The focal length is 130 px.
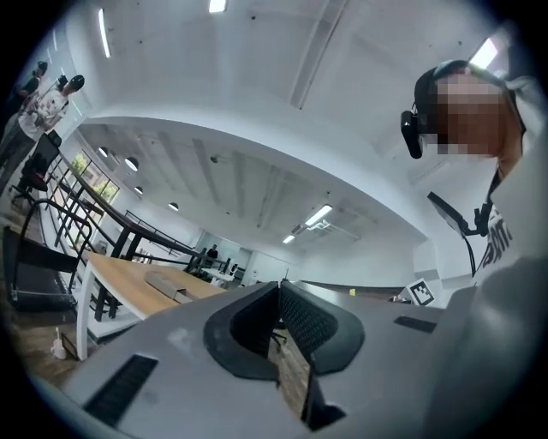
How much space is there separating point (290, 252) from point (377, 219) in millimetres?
4179

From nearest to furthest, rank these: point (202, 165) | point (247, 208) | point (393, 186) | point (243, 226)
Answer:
point (393, 186) < point (202, 165) < point (247, 208) < point (243, 226)

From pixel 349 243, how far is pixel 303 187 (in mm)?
2305

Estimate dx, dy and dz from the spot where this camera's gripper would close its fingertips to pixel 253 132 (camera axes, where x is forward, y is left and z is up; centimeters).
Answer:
(111.4, 26.6, 98.3)

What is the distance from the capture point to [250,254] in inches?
239.34

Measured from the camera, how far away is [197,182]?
16.889 ft

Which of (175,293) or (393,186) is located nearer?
(175,293)

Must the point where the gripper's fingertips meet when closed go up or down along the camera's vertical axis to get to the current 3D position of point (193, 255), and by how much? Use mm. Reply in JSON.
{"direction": "down", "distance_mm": 577}

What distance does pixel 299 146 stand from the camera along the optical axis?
129.2 cm

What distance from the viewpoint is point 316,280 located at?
4738 millimetres

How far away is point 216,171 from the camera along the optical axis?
4237 mm

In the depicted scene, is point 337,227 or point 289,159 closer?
point 289,159

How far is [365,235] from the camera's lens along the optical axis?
3.240 meters

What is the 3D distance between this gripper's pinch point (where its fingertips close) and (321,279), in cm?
517.6

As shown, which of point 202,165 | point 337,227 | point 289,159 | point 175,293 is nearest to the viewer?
point 175,293

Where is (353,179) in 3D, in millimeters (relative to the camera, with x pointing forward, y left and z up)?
(1288, -847, 440)

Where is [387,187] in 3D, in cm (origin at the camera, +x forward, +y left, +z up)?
(146.1, -154.5, 44.5)

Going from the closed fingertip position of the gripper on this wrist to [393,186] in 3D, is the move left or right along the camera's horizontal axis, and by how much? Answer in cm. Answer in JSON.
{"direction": "right", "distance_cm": 174.2}

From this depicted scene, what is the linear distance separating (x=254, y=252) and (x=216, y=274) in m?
3.496

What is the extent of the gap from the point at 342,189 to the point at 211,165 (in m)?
4.265

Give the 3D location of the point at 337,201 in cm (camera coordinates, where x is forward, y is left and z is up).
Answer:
(326.8, -162.8, 48.4)

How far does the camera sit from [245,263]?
5.876m

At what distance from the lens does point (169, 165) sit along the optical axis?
4.222 metres

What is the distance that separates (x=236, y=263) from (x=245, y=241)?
3.780 ft

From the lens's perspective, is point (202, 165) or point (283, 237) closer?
point (202, 165)

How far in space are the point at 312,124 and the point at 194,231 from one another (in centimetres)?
664.6

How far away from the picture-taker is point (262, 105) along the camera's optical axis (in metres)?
1.551
